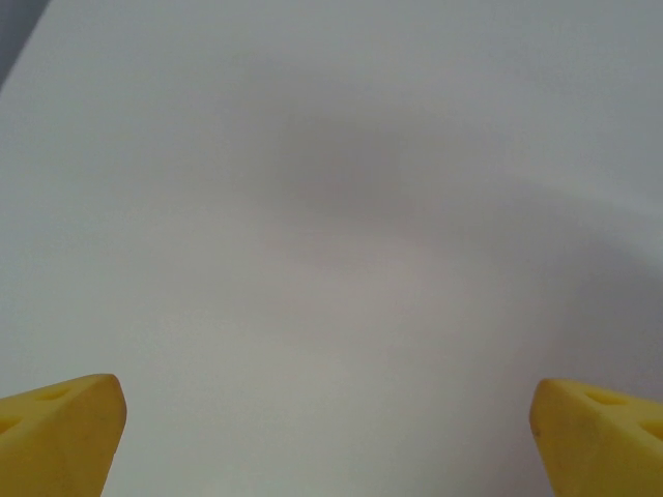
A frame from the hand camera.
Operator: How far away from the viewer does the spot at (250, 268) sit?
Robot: 25.5 cm.
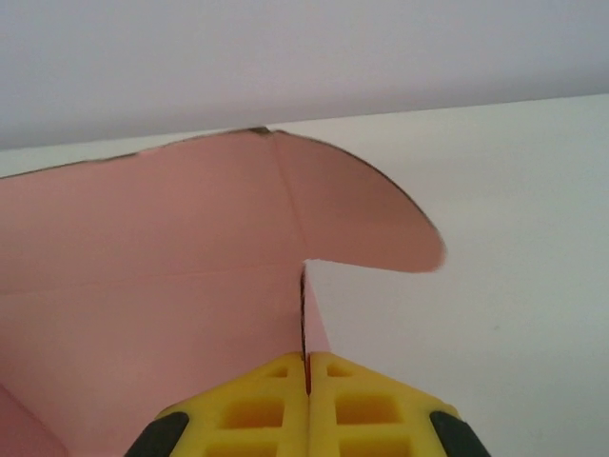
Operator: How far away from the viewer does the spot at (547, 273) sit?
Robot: 24.5 cm.
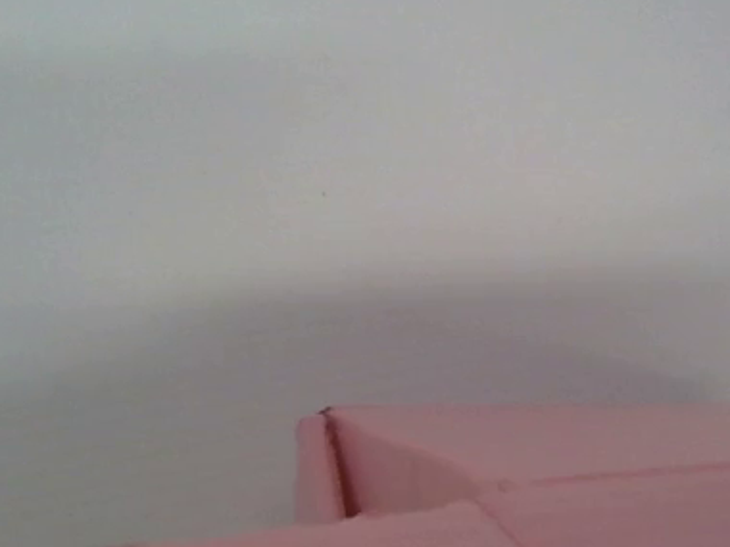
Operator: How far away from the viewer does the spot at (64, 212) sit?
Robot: 20.8 cm.
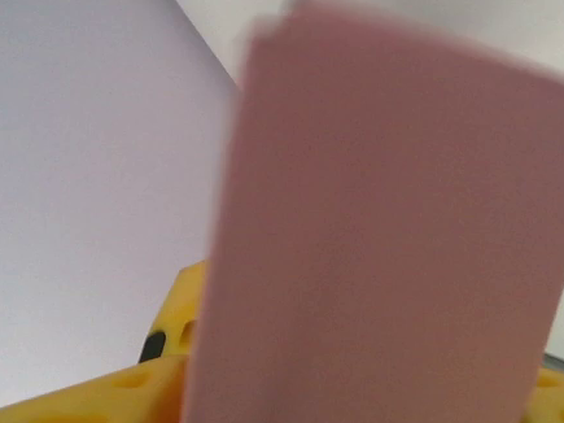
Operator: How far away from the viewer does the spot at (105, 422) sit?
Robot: 7.1 cm.
